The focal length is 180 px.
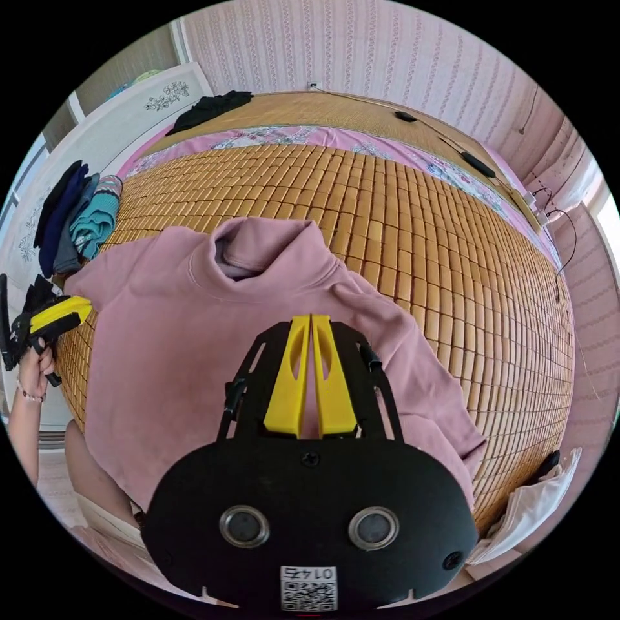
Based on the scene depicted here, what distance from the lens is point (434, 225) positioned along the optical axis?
0.965 ft

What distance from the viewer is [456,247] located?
0.279 meters

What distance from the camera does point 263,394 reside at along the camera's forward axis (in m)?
0.069

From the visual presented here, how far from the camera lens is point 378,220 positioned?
0.291 m

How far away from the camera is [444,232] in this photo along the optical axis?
0.947 feet

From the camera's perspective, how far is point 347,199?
1.004 feet

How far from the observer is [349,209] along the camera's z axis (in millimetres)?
298

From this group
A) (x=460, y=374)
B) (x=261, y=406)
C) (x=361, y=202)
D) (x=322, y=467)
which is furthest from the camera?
(x=361, y=202)

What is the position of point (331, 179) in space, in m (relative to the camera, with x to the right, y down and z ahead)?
(0.046, -0.295, 0.326)

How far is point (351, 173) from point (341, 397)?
45.8 cm

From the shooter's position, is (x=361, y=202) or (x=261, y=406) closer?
(x=261, y=406)

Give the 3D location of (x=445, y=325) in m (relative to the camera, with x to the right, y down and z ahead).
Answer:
(0.213, 0.014, 0.239)

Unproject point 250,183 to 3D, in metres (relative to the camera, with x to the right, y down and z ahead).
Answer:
(-0.135, -0.301, 0.331)

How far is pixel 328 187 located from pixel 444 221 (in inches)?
10.41

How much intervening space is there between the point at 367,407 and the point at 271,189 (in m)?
0.408

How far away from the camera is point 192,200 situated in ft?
1.091

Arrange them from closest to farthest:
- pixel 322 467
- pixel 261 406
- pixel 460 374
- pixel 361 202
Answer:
pixel 322 467
pixel 261 406
pixel 460 374
pixel 361 202

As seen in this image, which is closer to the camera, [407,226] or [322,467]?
[322,467]

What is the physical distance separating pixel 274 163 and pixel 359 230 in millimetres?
302

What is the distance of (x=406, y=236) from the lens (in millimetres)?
283

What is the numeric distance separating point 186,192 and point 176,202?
3.7 cm

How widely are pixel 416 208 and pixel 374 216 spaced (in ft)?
0.376
